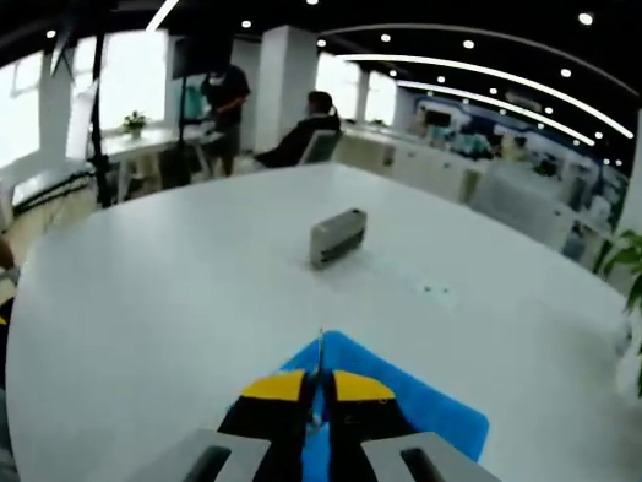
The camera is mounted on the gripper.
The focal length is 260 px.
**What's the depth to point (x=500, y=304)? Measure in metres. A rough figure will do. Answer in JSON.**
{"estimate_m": 0.3}

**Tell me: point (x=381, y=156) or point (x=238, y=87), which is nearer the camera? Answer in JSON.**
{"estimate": "point (x=238, y=87)"}

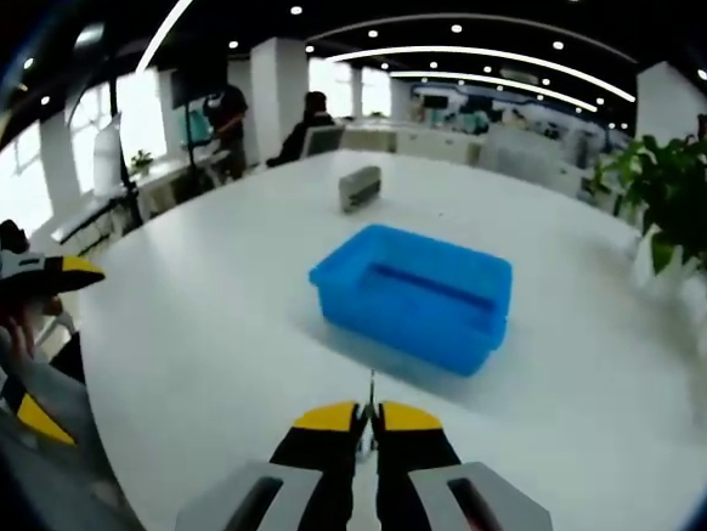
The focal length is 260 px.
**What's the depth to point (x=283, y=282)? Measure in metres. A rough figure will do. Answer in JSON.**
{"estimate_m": 0.3}

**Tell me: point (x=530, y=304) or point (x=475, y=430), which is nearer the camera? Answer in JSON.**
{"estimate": "point (x=475, y=430)"}

